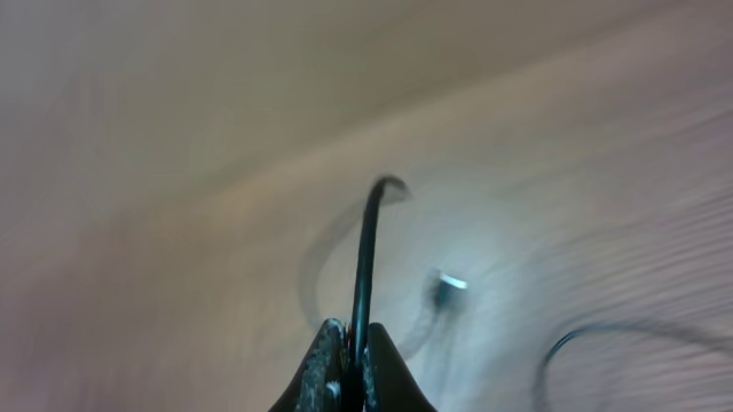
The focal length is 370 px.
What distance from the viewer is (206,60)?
406 millimetres

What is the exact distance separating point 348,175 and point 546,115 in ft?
0.898

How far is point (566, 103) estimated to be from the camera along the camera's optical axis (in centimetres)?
47.5

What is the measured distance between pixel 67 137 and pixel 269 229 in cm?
27.5

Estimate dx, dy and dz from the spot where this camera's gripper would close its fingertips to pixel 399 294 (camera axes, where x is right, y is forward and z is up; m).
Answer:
(0.044, 0.360, -0.076)

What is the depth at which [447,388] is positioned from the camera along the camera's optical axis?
40.5 cm

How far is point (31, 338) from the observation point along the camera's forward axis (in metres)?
0.600

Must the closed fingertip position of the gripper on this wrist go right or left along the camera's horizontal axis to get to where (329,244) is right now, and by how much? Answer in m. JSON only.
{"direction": "left", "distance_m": 0.046}

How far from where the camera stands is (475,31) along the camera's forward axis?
18.27 inches

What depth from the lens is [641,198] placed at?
413 millimetres

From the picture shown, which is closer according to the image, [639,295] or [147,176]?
[639,295]

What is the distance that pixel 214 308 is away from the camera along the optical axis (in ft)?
1.713

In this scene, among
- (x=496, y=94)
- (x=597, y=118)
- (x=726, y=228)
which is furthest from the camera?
(x=496, y=94)

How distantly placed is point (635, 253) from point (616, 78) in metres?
0.226

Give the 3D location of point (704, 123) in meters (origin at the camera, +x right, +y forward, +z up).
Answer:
(0.391, 0.421, 0.093)

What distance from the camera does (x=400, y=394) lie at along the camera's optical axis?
0.197 feet

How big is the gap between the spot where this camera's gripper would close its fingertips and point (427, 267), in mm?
372

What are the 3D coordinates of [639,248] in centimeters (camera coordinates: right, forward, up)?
(29.9, 39.7, -4.8)

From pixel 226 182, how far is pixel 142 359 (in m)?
0.283

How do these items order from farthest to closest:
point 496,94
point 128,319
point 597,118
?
point 128,319 → point 496,94 → point 597,118

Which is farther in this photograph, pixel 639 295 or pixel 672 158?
pixel 672 158

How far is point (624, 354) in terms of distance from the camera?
370mm

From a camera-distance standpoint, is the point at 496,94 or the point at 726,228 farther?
the point at 496,94

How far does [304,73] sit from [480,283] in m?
0.330

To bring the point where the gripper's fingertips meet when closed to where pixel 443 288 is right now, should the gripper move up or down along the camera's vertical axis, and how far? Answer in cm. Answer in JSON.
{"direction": "down", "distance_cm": 6.6}

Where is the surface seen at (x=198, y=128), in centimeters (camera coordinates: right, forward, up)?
(-22.2, 50.0, 10.2)

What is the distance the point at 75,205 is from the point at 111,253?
94 millimetres
